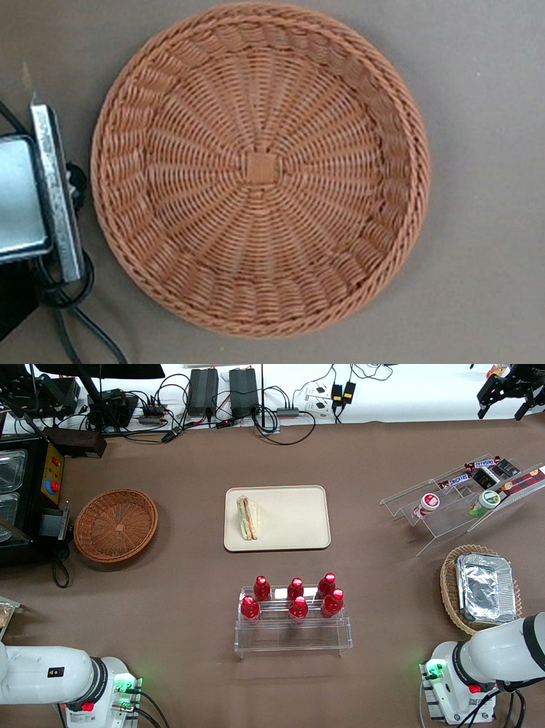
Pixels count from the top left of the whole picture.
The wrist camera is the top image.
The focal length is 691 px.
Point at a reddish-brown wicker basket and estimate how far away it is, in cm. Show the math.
Position in the image: (263, 167)
Edges: (93, 170), (428, 170)
Size in the image = 428 - 93 = 335 px
Actual size ≈ 28.8 cm
Distance = focal length * actual size / size in the image = 691 * 28.8 / 335 = 59.4 cm
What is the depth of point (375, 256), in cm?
61.3
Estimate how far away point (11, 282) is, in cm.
61.6
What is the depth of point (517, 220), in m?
0.65
